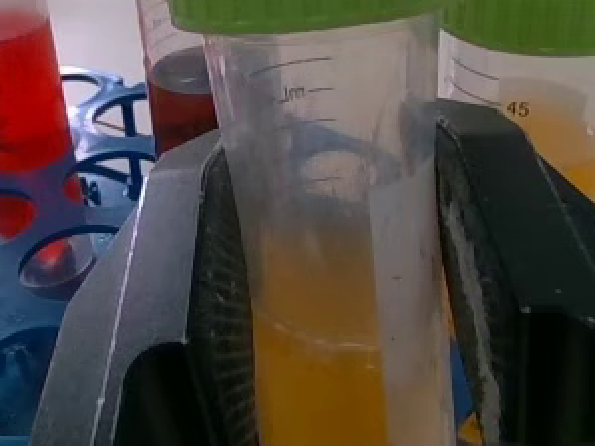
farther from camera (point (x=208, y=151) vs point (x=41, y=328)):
point (x=41, y=328)
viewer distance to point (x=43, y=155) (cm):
21.4
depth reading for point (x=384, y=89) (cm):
8.0
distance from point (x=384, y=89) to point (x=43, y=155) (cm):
15.6
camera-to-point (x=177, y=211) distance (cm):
8.2
